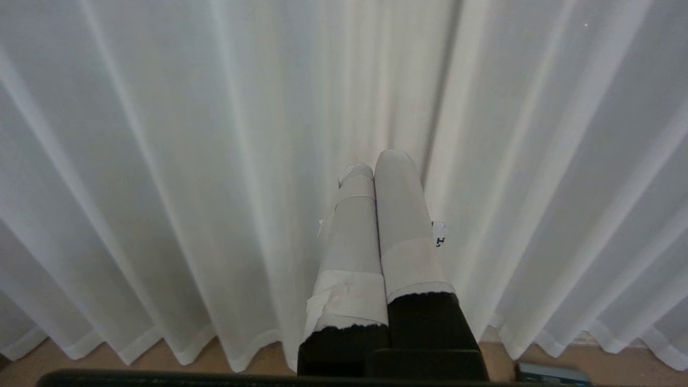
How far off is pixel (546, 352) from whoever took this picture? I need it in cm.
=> 117.3
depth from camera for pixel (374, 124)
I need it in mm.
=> 575
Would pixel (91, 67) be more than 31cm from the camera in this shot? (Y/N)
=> Y
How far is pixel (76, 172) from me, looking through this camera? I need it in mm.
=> 676
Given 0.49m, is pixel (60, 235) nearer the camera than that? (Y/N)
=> N
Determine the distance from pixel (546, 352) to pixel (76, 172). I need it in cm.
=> 143.6
